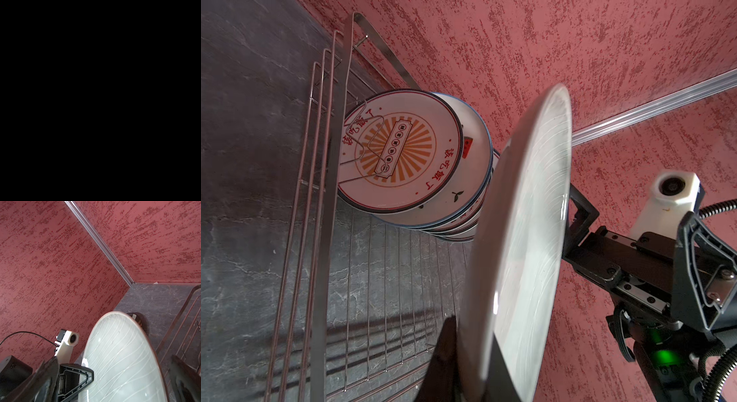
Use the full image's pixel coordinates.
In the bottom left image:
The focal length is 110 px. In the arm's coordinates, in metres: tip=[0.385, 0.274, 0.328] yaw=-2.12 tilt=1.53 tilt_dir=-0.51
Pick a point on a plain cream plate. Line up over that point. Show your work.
Plain cream plate: at (123, 357)
Spot straight below the gripper: (144, 389)
Gap right in the image: about -0.022 m
Gap up in the image: about 0.044 m
Image right, in the arm's axes = (cos(yaw), sin(yaw)) = (cos(-2.12), sin(-2.12)) = (-0.522, -0.853)
Image up, in the arm's axes = (-sin(yaw), cos(yaw)) = (0.853, -0.522)
Move = gap right * image right + gap up * image up = -0.022 * (-0.522, -0.853) + 0.044 * (0.853, -0.522) = (0.049, -0.004) m
New position = tip + move = (0.385, 0.274) + (0.049, -0.004) = (0.434, 0.270) m
Distance to move = sqrt(0.049^2 + (-0.004)^2) = 0.049 m
Lined up before the move (within 0.02 m)? 0.049 >= 0.02, so no
